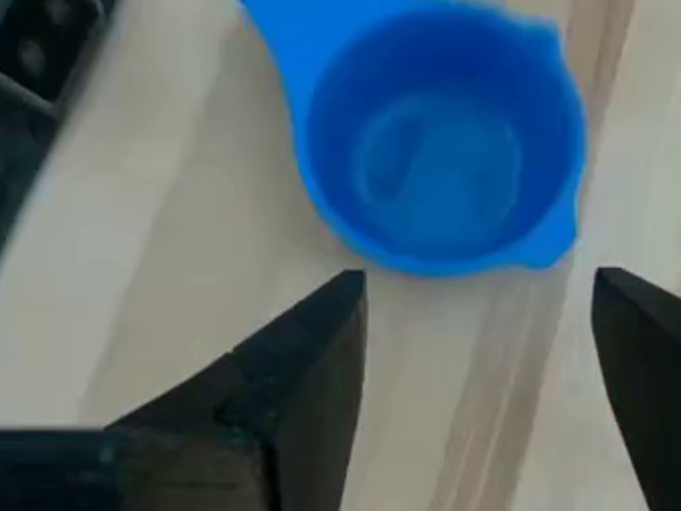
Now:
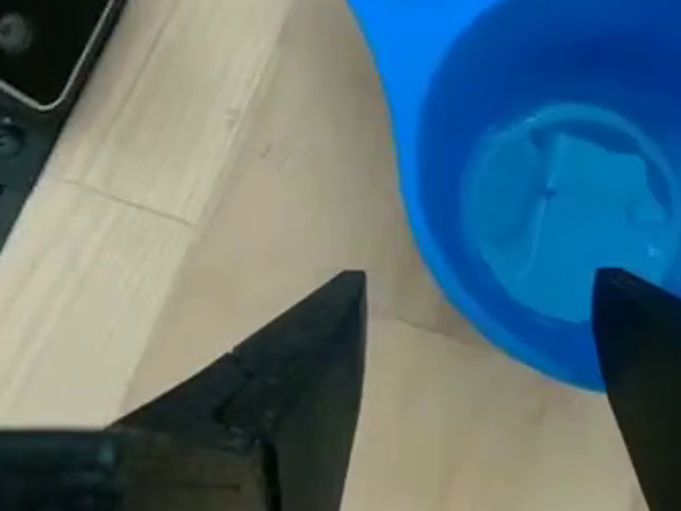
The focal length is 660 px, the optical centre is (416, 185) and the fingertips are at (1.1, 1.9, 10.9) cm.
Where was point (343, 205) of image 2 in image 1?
[267, 178]
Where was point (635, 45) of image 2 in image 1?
[458, 58]
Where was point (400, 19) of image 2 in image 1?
[296, 49]
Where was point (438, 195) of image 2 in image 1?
[331, 174]
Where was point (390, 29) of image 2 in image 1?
[289, 56]
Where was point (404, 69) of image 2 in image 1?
[302, 86]
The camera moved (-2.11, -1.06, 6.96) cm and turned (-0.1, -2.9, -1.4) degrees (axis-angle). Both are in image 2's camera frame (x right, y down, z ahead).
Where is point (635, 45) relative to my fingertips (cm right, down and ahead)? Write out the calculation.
In image 1: (458, 58)
Lens distortion: small
With the camera's turn undone = (458, 58) rotated by (0.1, 2.9, 1.4) degrees = (495, 58)
Disparity in x = 495 - 635 = -140 px
Pixels from centre = 495 - 416 = 79 px
Depth = (focal length * move right - pixels from centre * move ahead) / disparity = (660 * (-2.11) - 79 * 6.96) / (-140) = (-1392.6 - 549.84) / (-140) = -1942.44 / (-140) = 13.9 cm
Right of the camera = (x - centre x) * depth / focal length = (635 - 416) * 13.9 / 660 = 4.6 cm
Down from the camera = (y - centre y) * depth / focal length = (45 - 185) * 13.9 / 660 = -2.9 cm
Offset = (right, down, depth) - fingertips = (4.6, -2.9, 13.9) - (1.1, 1.9, 10.9) = (3.5, -4.8, 3.0) cm
Would closing now pinch that exact spot? no
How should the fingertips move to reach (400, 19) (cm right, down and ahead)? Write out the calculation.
In image 1: (296, 49)
Lens distortion: small
With the camera's turn undone = (296, 49) rotated by (0.1, 2.9, 1.4) degrees = (334, 46)
Disparity in x = 334 - 400 = -66 px
Pixels from centre = 334 - 416 = -82 px
Depth = (focal length * move right - pixels from centre * move ahead) / disparity = (660 * (-2.11) - (-82) * 6.96) / (-66) = (-1392.6 - (-570.72)) / (-66) = -821.88 / (-66) = 12.5 cm
Right of the camera = (x - centre x) * depth / focal length = (400 - 416) * 12.5 / 660 = -0.3 cm
Down from the camera = (y - centre y) * depth / focal length = (19 - 185) * 12.5 / 660 = -3.1 cm
Offset = (right, down, depth) - fingertips = (-0.3, -3.1, 12.5) - (1.1, 1.9, 10.9) = (-1.4, -5.0, 1.6) cm
Would closing now pinch that exact spot? no
